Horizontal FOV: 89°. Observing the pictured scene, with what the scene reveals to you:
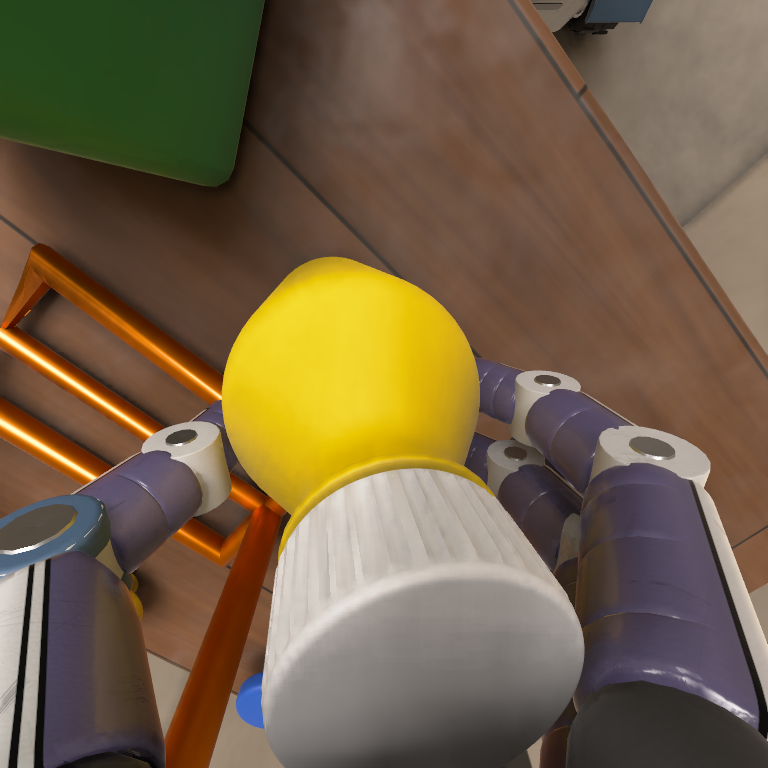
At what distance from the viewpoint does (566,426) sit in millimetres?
86

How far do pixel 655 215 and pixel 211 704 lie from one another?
31.0 cm

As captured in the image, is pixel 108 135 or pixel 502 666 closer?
pixel 502 666

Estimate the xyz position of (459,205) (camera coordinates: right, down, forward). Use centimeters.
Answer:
(4.0, -9.4, 20.6)

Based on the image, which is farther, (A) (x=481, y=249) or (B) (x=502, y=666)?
(A) (x=481, y=249)

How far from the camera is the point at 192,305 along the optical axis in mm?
220

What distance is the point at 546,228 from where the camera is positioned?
0.694ft

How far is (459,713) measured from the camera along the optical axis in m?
0.038

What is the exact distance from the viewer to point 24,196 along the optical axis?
19.6 cm

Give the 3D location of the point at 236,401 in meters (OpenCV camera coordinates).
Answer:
(-0.033, 0.004, 0.087)

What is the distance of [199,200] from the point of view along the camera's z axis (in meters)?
0.200

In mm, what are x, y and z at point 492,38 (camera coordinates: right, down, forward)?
(50, -159, 179)

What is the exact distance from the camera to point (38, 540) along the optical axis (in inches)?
2.64

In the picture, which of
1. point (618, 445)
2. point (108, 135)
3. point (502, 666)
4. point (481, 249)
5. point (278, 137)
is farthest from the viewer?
point (481, 249)

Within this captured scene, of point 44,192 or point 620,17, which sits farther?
point 620,17

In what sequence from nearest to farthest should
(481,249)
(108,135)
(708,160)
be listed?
(108,135) < (481,249) < (708,160)

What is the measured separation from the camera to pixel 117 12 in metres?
0.089

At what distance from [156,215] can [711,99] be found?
1.246 m

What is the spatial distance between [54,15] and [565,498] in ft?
0.479

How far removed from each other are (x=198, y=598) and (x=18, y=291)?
244 mm

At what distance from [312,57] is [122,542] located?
209 millimetres

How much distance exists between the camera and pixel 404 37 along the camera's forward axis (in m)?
0.178

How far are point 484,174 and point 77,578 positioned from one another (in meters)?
0.220
